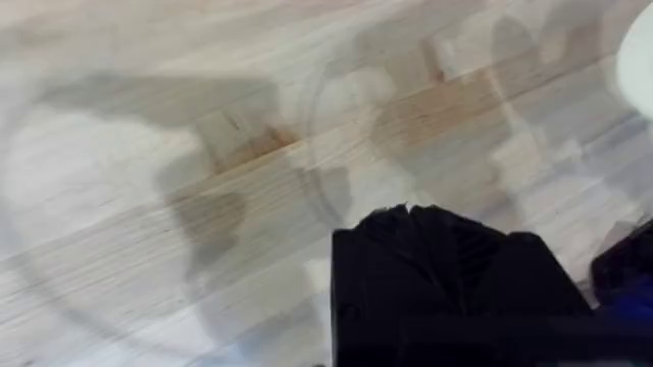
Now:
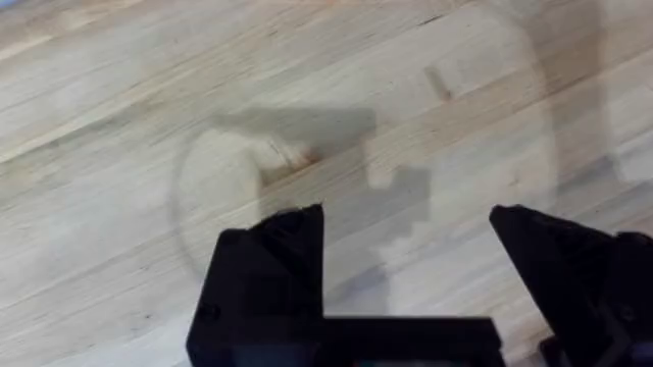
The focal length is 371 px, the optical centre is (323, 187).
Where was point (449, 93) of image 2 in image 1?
[441, 75]
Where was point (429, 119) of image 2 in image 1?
[418, 103]
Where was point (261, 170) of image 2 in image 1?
[212, 151]
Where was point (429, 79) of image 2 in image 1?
[421, 54]
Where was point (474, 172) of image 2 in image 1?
[458, 168]
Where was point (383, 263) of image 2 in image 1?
hidden
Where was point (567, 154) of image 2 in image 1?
[541, 153]
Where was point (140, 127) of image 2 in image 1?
[18, 72]
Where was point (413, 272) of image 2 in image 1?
hidden
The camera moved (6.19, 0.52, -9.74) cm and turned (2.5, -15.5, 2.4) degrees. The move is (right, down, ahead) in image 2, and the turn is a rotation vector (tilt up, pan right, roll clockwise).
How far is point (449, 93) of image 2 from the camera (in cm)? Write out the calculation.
Match in image 1: (441, 75)
Lens distortion: small
Without the rotation = (441, 75) rotated by (-2.5, 15.5, -2.4) degrees = (557, 71)
Shift in x = 557 - 449 = 108 px
Pixels from centre = 557 - 323 = 234 px
Depth = (focal length * move right - pixels from centre * move ahead) / shift = (371 * 6.19 - 234 * (-9.74)) / 108 = (2296.49 - (-2279.16)) / 108 = 4575.65 / 108 = 42.4 cm
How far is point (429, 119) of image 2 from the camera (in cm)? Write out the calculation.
Match in image 1: (418, 103)
Lens distortion: small
Without the rotation = (418, 103) rotated by (-2.5, 15.5, -2.4) degrees = (530, 105)
Shift in x = 530 - 429 = 101 px
Pixels from centre = 530 - 323 = 207 px
Depth = (focal length * move right - pixels from centre * move ahead) / shift = (371 * 6.19 - 207 * (-9.74)) / 101 = (2296.49 - (-2016.18)) / 101 = 4312.67 / 101 = 42.7 cm
